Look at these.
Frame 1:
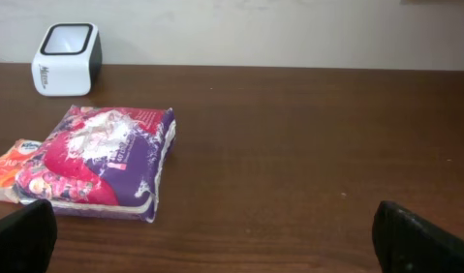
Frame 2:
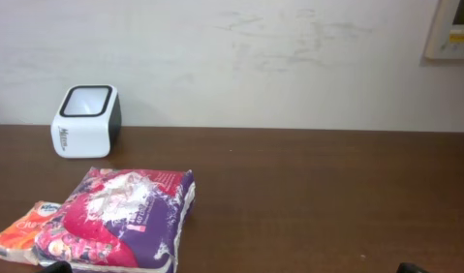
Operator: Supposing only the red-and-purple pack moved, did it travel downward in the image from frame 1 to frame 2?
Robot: yes
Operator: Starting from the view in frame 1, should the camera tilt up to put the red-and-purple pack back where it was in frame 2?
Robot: yes
